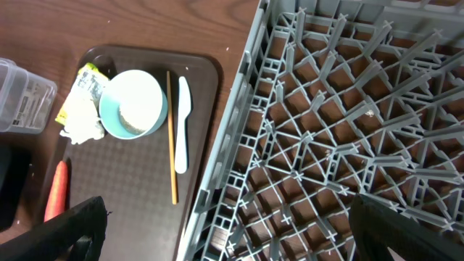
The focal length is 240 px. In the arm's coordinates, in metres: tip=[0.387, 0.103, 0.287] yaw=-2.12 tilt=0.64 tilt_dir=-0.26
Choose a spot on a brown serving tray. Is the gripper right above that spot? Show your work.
Brown serving tray: at (119, 167)
Going straight down, the gripper lands at: (267, 184)
Offset right in the picture ≈ -0.269 m
Offset up in the picture ≈ 0.023 m
Picture right, in the arm's axes = (cos(yaw), sin(yaw)) = (cos(-2.12), sin(-2.12)) = (-0.522, -0.853)
Picture up, in the arm's axes = (-sin(yaw), cos(yaw)) = (0.853, -0.522)
Move = offset right · picture right + offset up · picture up = -0.269 · (-0.522, -0.853) + 0.023 · (0.853, -0.522) = (0.160, 0.217) m
Goal = tip + move = (0.387, 0.103) + (0.160, 0.217) = (0.547, 0.320) m
Length of the move = √(0.160² + 0.217²) = 0.270 m
Lined up (within 0.02 m)? 0.270 ≥ 0.02, so no
